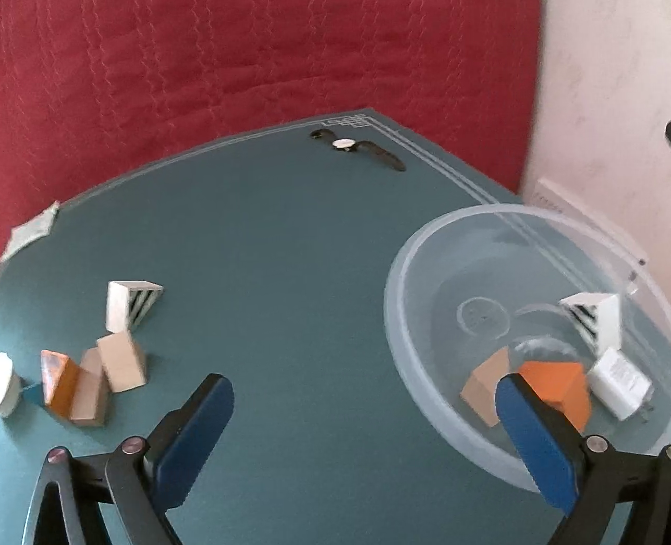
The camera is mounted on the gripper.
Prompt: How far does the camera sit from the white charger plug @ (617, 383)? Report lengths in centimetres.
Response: ~12.4 cm.

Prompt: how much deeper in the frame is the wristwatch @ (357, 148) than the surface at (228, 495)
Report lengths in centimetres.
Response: ~28.3 cm.

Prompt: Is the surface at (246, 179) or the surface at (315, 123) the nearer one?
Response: The surface at (246, 179).

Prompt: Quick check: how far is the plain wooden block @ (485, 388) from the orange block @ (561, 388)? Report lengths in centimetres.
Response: ~4.4 cm.

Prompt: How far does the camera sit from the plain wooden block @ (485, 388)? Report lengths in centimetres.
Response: ~13.7 cm.

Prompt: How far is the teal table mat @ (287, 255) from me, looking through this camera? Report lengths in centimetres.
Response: ~26.2 cm.

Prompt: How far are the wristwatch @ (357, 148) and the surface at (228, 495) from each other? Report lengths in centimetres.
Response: ~40.8 cm.

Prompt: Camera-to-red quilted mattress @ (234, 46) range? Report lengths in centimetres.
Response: ~42.4 cm.

